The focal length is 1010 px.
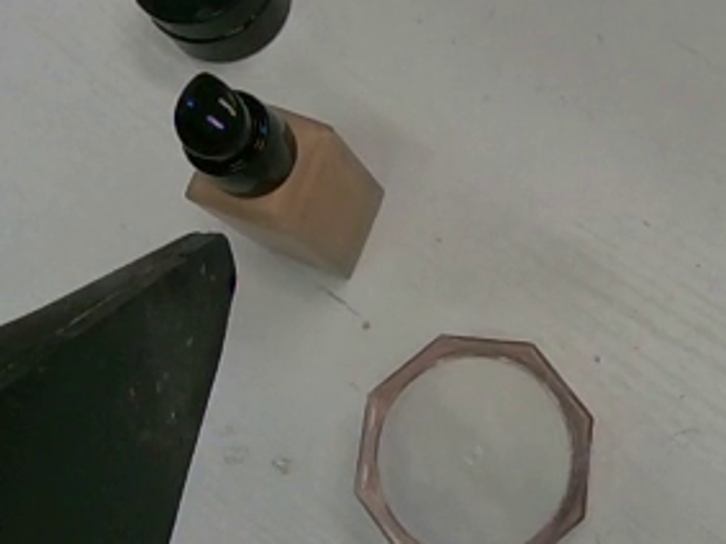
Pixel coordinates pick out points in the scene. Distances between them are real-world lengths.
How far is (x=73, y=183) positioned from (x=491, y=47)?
149 mm

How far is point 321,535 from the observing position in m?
0.315

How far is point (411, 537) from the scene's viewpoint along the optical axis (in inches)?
11.11

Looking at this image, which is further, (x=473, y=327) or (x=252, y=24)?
(x=252, y=24)

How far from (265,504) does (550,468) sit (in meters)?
0.092

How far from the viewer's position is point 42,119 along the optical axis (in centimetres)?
36.6

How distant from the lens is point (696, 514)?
28.9 cm

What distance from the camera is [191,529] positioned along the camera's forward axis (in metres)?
0.325

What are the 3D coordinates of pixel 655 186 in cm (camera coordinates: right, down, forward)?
(9.2, -2.7, 30.9)

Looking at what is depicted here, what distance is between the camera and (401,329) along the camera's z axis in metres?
0.321

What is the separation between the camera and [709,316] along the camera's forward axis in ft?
0.976

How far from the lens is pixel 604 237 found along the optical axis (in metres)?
0.310

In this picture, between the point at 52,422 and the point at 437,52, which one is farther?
the point at 437,52

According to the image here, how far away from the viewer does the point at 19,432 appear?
99 mm

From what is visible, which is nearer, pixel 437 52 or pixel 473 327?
pixel 473 327

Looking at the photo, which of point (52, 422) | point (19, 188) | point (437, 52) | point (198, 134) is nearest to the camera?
point (52, 422)

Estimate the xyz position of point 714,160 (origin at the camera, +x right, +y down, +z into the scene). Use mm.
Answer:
(111, -35, 305)

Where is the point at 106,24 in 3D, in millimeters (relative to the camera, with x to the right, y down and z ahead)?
(-90, -88, 368)

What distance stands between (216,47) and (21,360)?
0.256 meters

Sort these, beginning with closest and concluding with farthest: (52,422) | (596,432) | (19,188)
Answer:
(52,422), (596,432), (19,188)

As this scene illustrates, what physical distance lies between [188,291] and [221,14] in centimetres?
20.4

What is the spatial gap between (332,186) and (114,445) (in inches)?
6.75

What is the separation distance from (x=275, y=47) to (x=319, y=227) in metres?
0.093
